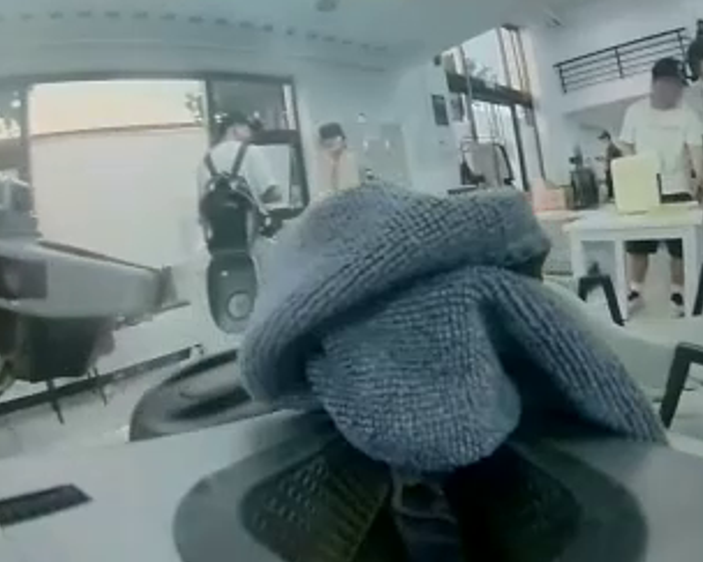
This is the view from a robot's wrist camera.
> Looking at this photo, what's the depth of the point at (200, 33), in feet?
~9.1 feet
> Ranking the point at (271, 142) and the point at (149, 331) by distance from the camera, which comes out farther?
the point at (271, 142)
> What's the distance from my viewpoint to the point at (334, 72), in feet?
~11.6 feet
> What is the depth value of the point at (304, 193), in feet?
~12.5 feet
